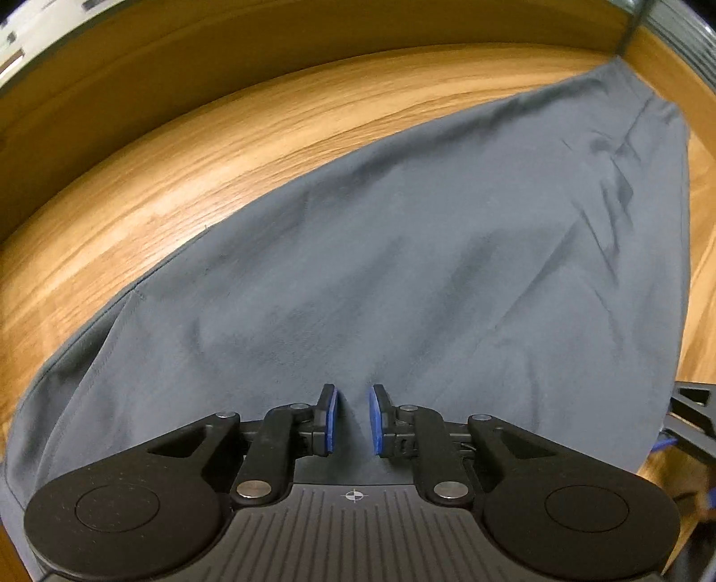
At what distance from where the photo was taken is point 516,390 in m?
0.157

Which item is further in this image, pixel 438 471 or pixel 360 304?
pixel 360 304

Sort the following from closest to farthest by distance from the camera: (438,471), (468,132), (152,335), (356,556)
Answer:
1. (356,556)
2. (438,471)
3. (152,335)
4. (468,132)

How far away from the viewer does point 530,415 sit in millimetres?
153

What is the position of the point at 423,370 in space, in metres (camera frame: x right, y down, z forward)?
(0.031, 0.032, 0.159)

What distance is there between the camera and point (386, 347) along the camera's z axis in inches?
6.31

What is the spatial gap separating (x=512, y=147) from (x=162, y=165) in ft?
0.866

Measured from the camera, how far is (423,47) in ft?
0.877

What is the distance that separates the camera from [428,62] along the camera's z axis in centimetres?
25.7

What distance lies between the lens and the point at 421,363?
0.525ft

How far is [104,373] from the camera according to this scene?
0.134m

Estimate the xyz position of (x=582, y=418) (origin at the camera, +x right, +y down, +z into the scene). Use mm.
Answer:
(128, 66, 153)

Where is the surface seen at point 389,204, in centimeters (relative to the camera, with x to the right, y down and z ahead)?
(1.7, -5.8, 18.9)

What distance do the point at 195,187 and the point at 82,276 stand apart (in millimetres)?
101

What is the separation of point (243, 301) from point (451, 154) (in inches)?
6.52

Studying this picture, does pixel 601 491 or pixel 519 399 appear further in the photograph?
pixel 519 399

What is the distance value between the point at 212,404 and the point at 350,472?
6.8 cm

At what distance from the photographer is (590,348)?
0.168 metres

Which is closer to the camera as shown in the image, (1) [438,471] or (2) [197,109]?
(1) [438,471]

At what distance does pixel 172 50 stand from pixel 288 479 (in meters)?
0.268

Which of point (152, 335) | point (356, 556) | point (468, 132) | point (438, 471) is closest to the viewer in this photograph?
point (356, 556)

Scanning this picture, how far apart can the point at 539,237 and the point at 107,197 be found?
305 mm

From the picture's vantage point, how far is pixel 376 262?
0.173 m
